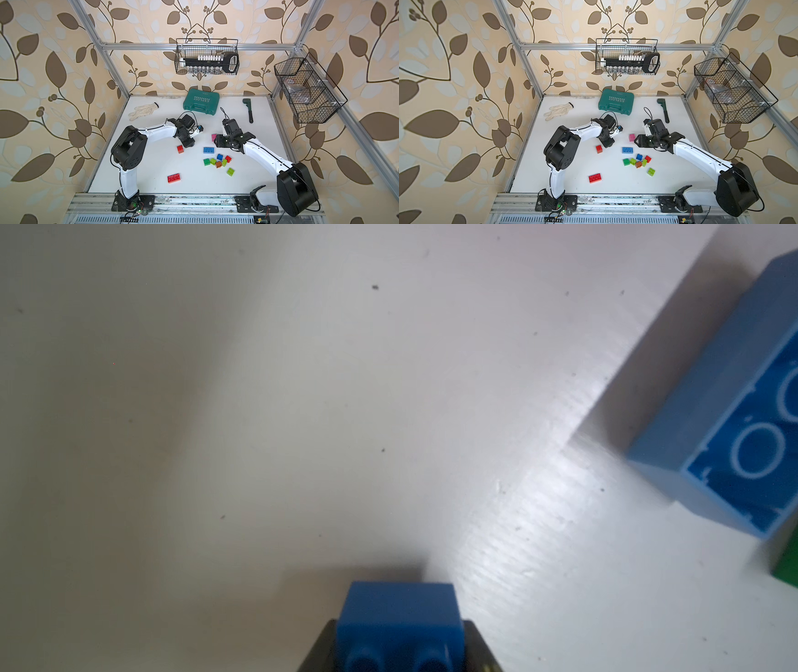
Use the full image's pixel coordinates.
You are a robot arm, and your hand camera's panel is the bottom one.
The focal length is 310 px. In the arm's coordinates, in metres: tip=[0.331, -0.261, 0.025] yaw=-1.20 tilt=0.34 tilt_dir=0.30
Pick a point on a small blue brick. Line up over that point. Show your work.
Small blue brick: at (399, 645)
Where the gripper would land: (401, 635)
Offset right in the image ≈ -0.001 m
Offset up in the image ≈ 0.012 m, after correcting for the viewing angle (in raw pixels, the point is below the landing spot)
Image right, in the arm's axes = (cos(yaw), sin(yaw)) = (cos(-1.20), sin(-1.20)) = (0.362, -0.932)
Image up, in the arm's axes = (-sin(yaw), cos(yaw)) = (0.932, 0.362)
Move = offset right × image right + offset up × image up = -0.001 × (0.362, -0.932) + 0.012 × (0.932, 0.362) = (0.011, 0.005) m
Target = tip + move = (0.331, -0.261) + (0.011, 0.005) = (0.342, -0.256) m
Distance to move = √(0.011² + 0.005²) = 0.012 m
Lined up before the move (within 0.02 m)? 0.012 < 0.02, so yes
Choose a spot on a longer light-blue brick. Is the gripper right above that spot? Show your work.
Longer light-blue brick: at (732, 389)
Where the gripper would land: (401, 635)
Offset right in the image ≈ 0.081 m
Offset up in the image ≈ 0.069 m
Image right, in the arm's axes = (cos(yaw), sin(yaw)) = (cos(-1.20), sin(-1.20)) = (0.362, -0.932)
Image up, in the arm's axes = (-sin(yaw), cos(yaw)) = (0.932, 0.362)
Move = offset right × image right + offset up × image up = 0.081 × (0.362, -0.932) + 0.069 × (0.932, 0.362) = (0.094, -0.051) m
Target = tip + move = (0.331, -0.261) + (0.094, -0.051) = (0.425, -0.312) m
Distance to move = √(0.094² + (-0.051)²) = 0.107 m
Lined up (within 0.02 m)? 0.107 ≥ 0.02, so no
